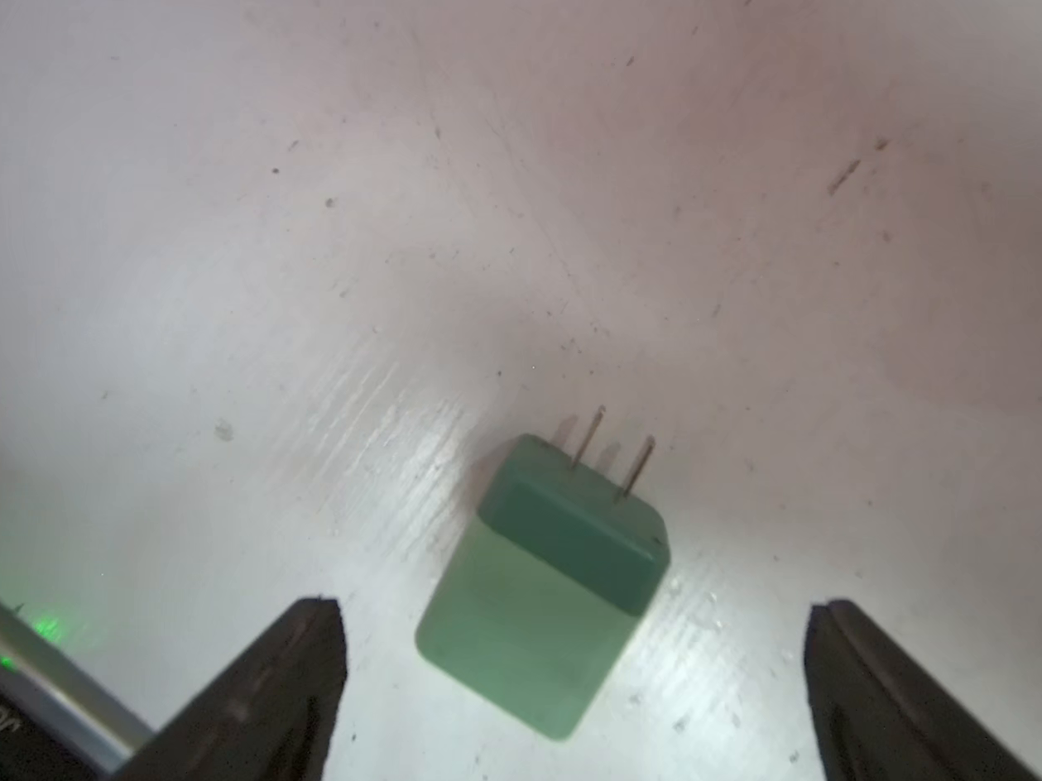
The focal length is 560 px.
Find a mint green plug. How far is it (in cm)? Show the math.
Location: (548, 587)
Edges: (474, 515), (645, 614)
Apparent size = sqrt((645 - 474)**2 + (614 - 515)**2) = 198 px
Actual size ~ 4.0 cm
Distance = focal length * actual size / apparent size = 560 * 4.0 / 198 = 11.3 cm
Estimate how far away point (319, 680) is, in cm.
9.1
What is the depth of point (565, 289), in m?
0.14
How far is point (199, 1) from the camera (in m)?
0.14
